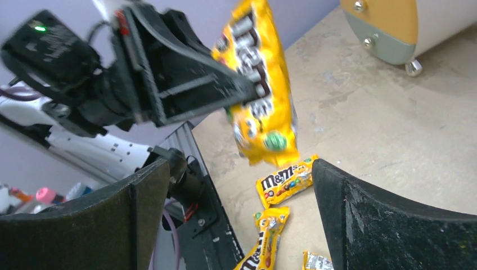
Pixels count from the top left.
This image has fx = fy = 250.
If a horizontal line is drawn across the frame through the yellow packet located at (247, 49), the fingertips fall below it.
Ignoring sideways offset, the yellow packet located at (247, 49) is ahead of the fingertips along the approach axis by 7.8 cm.
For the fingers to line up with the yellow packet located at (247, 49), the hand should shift 0.5 cm to the right.
